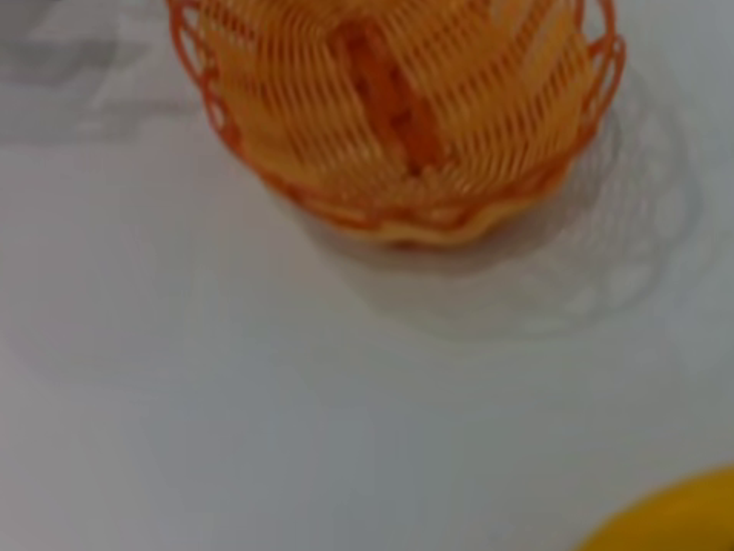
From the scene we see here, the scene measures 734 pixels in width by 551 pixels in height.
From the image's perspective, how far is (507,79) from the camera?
0.993ft

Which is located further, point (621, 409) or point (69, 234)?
point (69, 234)

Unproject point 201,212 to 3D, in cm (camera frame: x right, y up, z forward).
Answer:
(-5.4, 2.0, 30.3)

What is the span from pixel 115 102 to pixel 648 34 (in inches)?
7.48

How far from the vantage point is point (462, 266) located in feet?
0.91

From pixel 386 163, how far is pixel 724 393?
0.406 feet

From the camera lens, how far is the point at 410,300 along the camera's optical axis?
0.27 meters

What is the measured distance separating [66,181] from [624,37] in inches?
7.77

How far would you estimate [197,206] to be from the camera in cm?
30.5

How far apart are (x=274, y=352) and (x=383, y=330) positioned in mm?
32

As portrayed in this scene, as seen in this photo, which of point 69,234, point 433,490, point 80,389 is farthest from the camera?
point 69,234

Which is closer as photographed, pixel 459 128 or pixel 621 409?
pixel 621 409

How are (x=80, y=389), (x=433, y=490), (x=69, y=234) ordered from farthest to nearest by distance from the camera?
1. (x=69, y=234)
2. (x=80, y=389)
3. (x=433, y=490)

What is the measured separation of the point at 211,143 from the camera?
12.66 inches

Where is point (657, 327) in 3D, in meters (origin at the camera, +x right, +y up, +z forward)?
(0.080, -0.014, 0.255)

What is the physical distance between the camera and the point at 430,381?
0.836 feet

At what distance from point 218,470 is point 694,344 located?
0.433 ft

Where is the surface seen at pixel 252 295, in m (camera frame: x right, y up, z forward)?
(-0.035, -0.006, 0.281)

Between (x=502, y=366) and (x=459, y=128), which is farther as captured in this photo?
(x=459, y=128)

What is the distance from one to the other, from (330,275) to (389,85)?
78mm

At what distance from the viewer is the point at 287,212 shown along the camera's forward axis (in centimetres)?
29.8

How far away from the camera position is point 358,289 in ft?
0.91

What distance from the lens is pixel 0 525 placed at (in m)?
0.25
